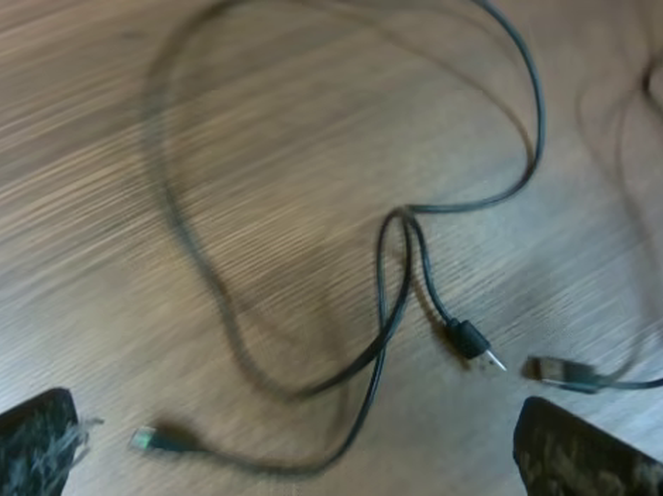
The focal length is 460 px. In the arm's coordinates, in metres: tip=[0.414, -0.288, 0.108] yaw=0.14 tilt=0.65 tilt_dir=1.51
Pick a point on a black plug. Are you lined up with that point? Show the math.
Black plug: at (466, 338)
Going straight down, the gripper lands at: (260, 374)
Offset right in the picture ≈ 0.099 m
Offset up in the picture ≈ 0.017 m
Picture right, in the arm's axes = (cos(yaw), sin(yaw)) = (cos(0.14), sin(0.14)) = (0.990, 0.140)
Picture up, in the arm's axes = (-sin(yaw), cos(yaw)) = (-0.140, 0.990)
Move = offset right * picture right + offset up * picture up = 0.099 * (0.990, 0.140) + 0.017 * (-0.140, 0.990) = (0.096, 0.031) m
Target = tip + move = (0.414, -0.288) + (0.096, 0.031) = (0.510, -0.257) m
Length of the move = sqrt(0.096^2 + 0.031^2) = 0.101 m
Lined up (within 0.02 m)? 0.101 >= 0.02, so no
